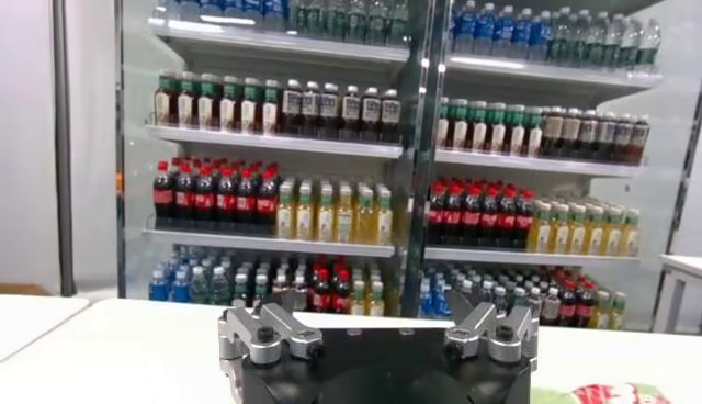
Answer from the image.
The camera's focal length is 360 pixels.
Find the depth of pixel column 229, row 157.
approximately 61.1 in
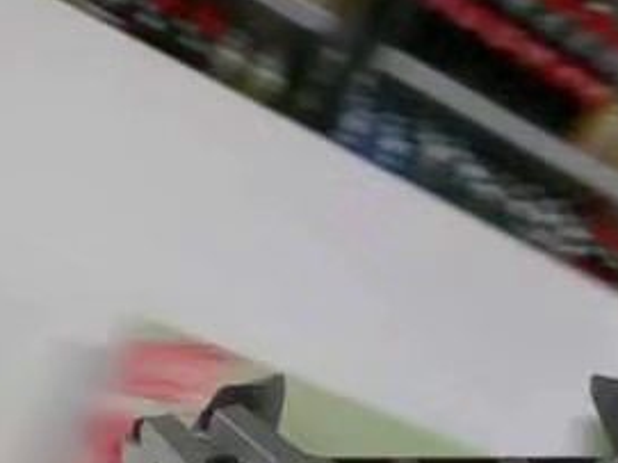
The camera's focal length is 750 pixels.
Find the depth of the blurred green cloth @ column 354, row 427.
approximately 14.2 in
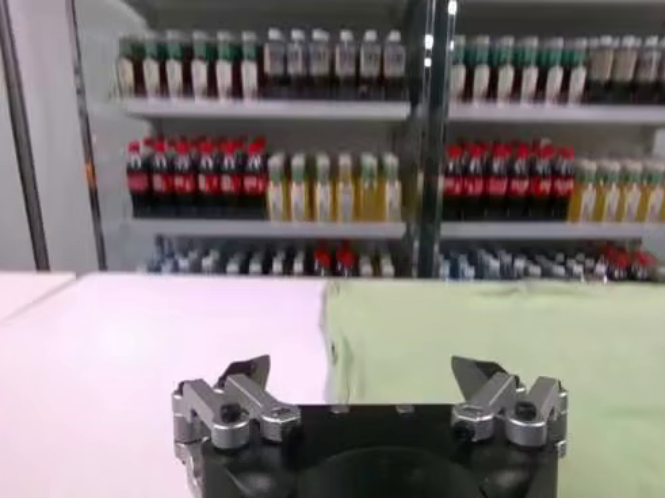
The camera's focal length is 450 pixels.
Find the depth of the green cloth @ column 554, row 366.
approximately 15.9 in
